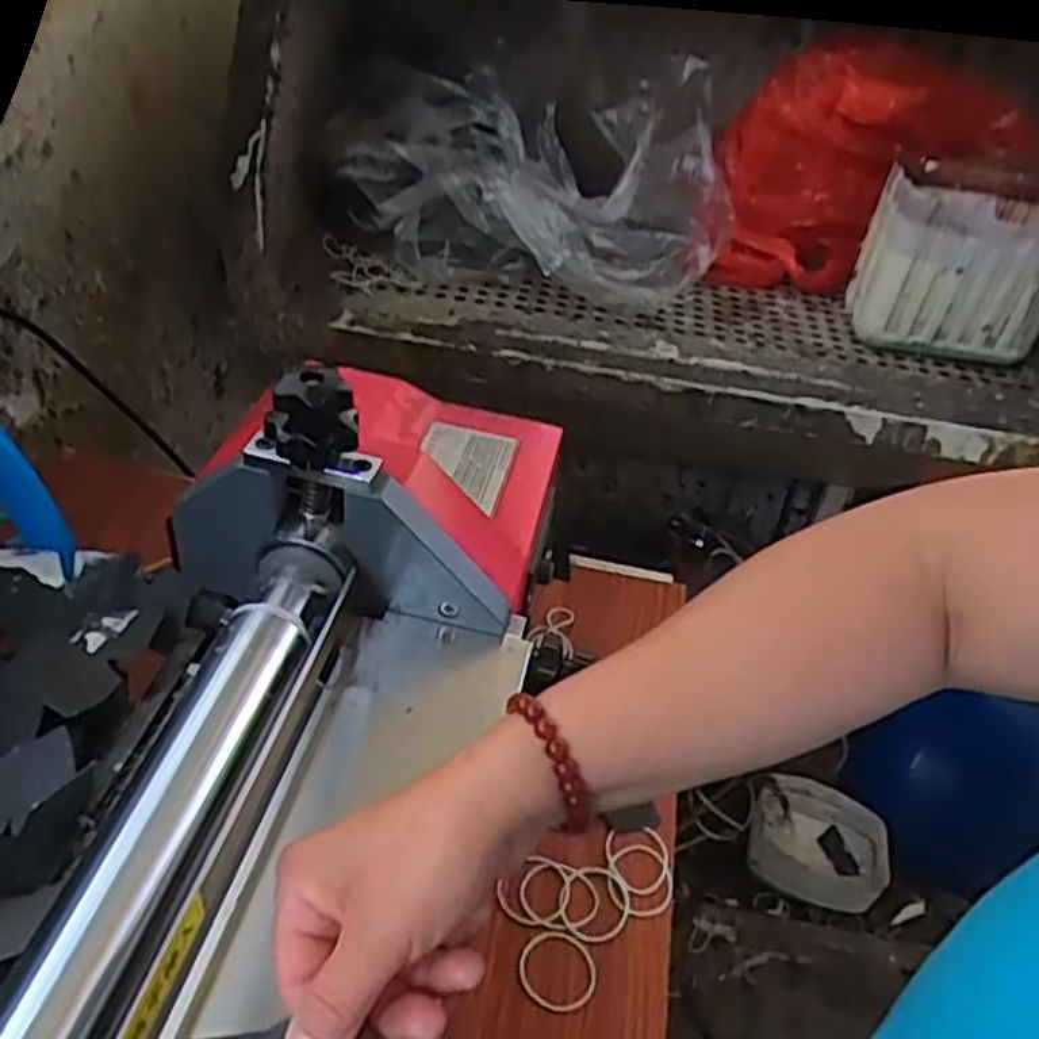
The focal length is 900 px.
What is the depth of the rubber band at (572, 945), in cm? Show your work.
Edge pixels: (556, 931), (556, 1014)
Physical span ≈ 5.2 cm
Apparent span = 1014 - 931 = 83 px
Distance from the camera = focal length * physical span / apparent span = 900 * 5.2 / 83 = 56.4 cm
